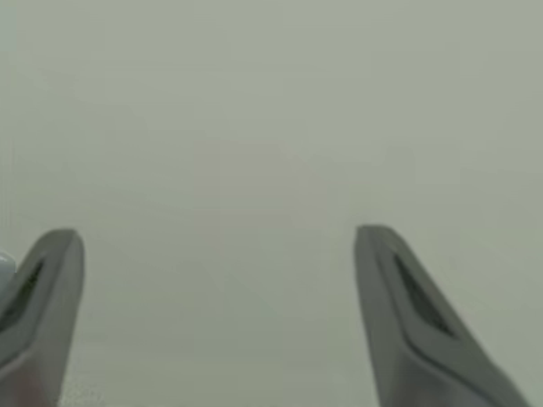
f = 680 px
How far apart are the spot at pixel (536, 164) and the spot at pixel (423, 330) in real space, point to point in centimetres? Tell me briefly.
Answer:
I get 66.4 cm.
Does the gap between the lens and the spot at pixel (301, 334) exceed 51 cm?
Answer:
yes
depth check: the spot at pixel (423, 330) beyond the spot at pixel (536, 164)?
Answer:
no
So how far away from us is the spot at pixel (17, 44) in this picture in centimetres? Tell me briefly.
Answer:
About 63.1 cm.
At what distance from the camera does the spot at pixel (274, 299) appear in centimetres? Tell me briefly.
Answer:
About 75.9 cm from the camera.
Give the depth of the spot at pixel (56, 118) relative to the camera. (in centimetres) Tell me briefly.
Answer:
66.2 cm.
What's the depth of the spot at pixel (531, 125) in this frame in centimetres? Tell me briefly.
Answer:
Somewhere near 69.0 cm.
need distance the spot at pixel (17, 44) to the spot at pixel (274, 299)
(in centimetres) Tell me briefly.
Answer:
About 38.0 cm, straight-line.
